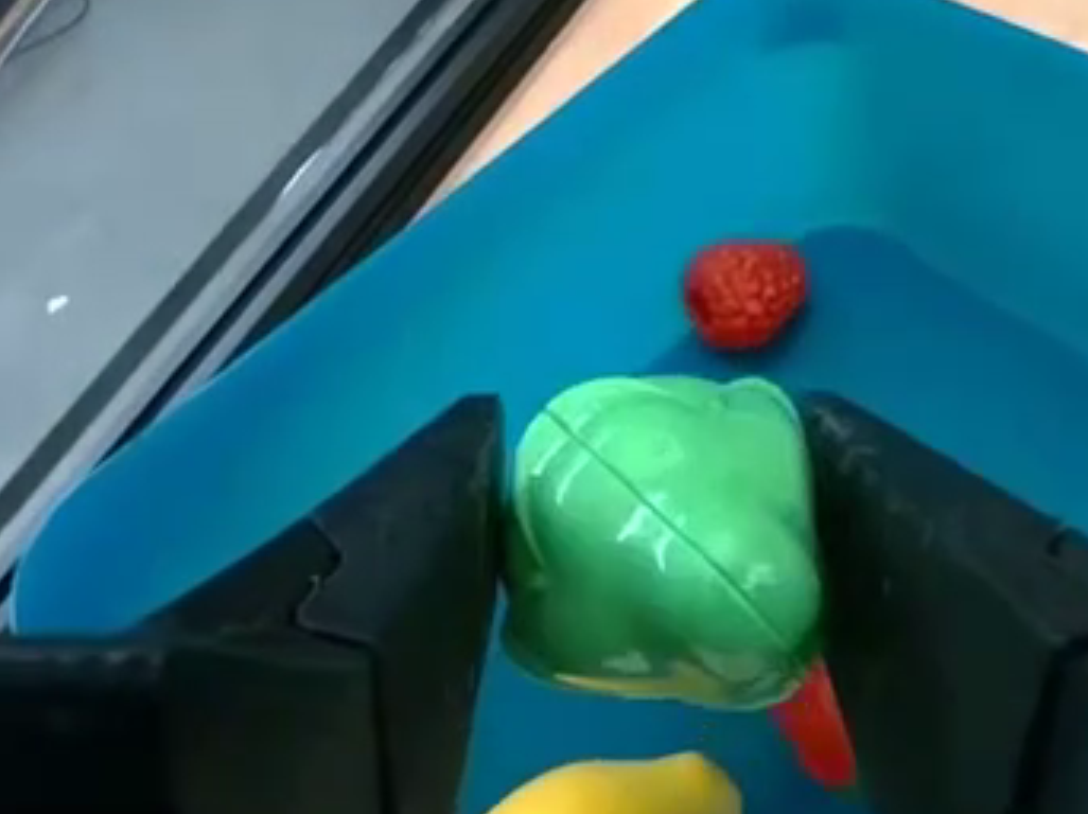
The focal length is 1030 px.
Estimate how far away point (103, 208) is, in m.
2.000
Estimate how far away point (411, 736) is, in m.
0.067
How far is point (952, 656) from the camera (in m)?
0.071
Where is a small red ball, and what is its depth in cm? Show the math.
Position in the image: (746, 278)
Opposite edges: (685, 297), (803, 297)
Span in the image = 803 - 685 = 118 px
True span ≈ 2.4 cm
Depth = focal length · true span / span in the image = 1030 · 2.4 / 118 = 20.9 cm
